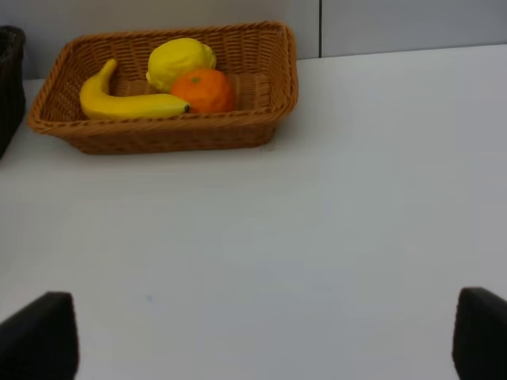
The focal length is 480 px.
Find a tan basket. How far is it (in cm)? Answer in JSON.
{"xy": [256, 53], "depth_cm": 63.3}
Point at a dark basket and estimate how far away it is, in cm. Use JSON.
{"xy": [13, 112], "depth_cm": 60.9}
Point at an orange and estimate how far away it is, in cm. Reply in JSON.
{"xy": [207, 89], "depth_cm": 53.1}
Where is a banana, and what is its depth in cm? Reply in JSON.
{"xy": [99, 104], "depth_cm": 55.2}
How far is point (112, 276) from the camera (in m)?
0.460
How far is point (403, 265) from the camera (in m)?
0.433
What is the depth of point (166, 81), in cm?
57.7
